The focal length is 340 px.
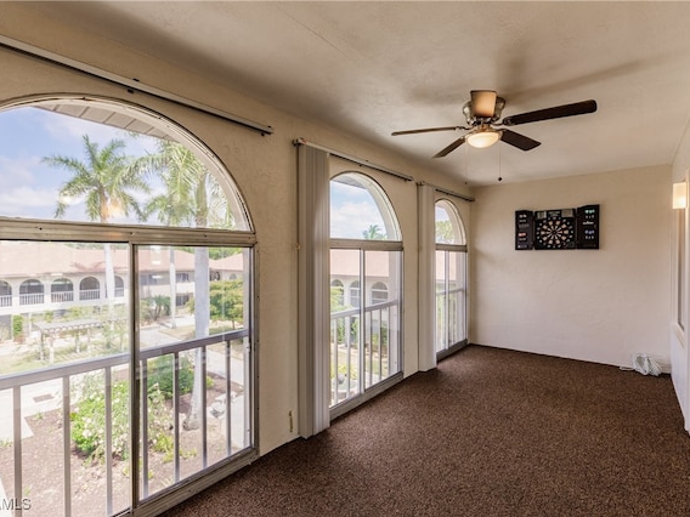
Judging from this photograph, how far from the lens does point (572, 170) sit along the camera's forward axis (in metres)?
4.59

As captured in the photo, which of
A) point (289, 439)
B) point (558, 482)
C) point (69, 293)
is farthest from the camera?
point (289, 439)

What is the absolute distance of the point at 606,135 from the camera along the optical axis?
3.26 meters

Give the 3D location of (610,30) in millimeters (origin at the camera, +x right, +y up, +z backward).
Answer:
(1301, 1119, -1734)

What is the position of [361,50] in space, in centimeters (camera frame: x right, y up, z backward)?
(9, 113, -188)

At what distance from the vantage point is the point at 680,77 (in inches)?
86.5

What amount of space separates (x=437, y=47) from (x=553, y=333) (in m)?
4.59

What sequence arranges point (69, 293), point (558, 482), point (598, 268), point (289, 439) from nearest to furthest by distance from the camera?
point (69, 293) < point (558, 482) < point (289, 439) < point (598, 268)

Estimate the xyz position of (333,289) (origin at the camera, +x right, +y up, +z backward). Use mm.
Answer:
(-117, -301, -3331)

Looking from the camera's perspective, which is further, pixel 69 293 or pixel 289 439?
pixel 289 439

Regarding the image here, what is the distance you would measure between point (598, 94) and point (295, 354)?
9.46 feet

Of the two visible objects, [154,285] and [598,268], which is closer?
[154,285]

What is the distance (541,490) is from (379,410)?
142 cm

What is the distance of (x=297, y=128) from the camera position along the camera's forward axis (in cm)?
278

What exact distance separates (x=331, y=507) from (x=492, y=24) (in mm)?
2731

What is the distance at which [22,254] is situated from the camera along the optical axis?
1.55 metres

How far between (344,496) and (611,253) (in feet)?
15.0

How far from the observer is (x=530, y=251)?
5.20 metres

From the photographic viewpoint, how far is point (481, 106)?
2.10 meters

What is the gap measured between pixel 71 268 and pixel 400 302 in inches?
123

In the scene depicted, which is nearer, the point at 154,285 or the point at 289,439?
the point at 154,285

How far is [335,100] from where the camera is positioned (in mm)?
2486

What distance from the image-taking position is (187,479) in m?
2.12
